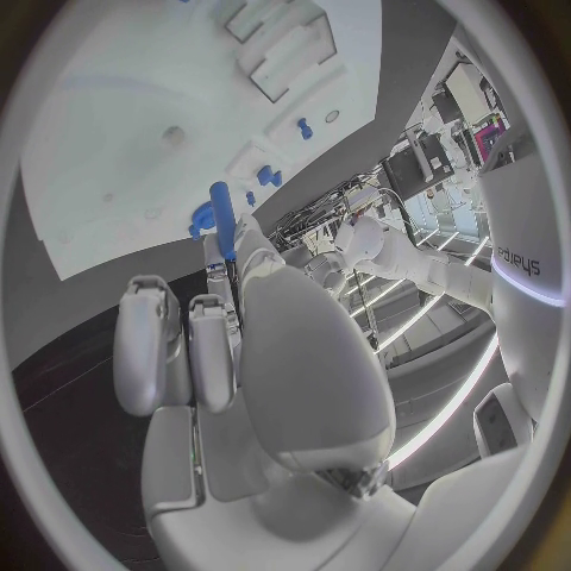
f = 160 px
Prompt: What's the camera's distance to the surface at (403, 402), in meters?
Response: about 1.907 meters

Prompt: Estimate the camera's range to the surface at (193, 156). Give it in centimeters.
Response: about 13.4 centimeters

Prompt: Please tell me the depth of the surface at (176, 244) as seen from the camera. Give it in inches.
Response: about 11.4 inches

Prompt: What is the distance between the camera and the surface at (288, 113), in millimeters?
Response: about 141 millimeters

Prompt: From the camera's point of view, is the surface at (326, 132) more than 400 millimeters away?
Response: no

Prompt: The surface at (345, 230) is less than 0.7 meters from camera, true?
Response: yes

